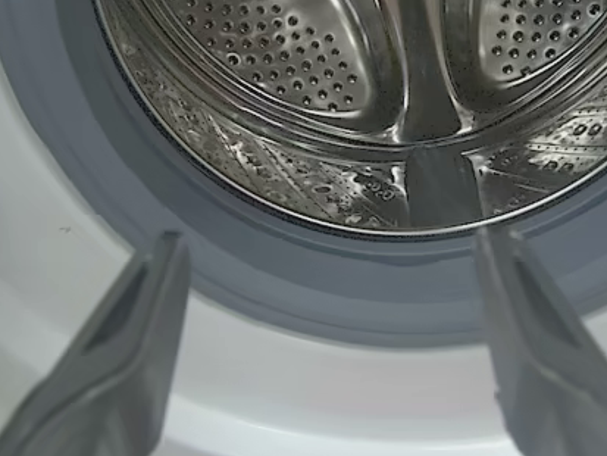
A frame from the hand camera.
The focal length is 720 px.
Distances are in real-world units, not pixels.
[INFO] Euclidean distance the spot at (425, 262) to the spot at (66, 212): 186 mm
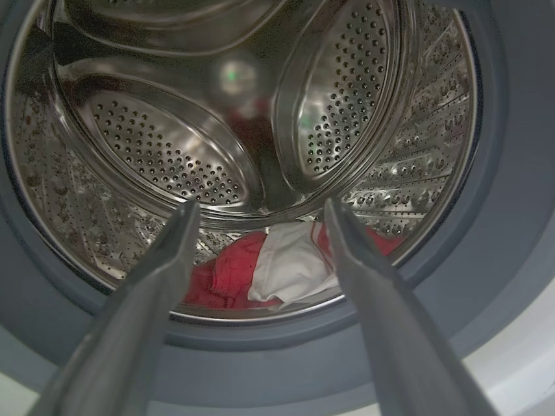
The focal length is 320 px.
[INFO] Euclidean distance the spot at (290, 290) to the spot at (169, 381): 163 mm
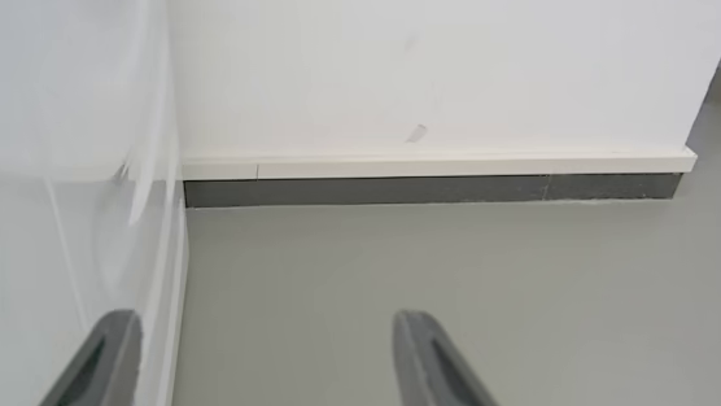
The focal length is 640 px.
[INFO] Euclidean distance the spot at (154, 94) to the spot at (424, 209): 467 mm
